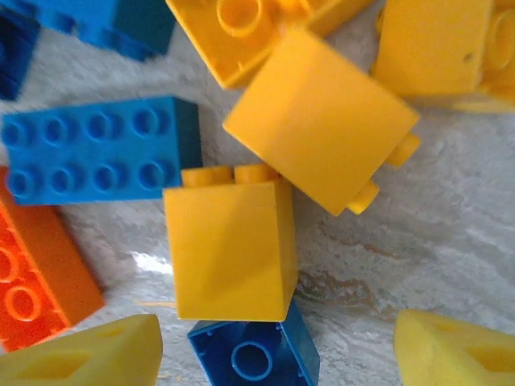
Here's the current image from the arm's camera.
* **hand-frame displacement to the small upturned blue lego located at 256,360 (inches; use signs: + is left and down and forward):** 0, 1, 0
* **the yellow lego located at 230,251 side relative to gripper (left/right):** left
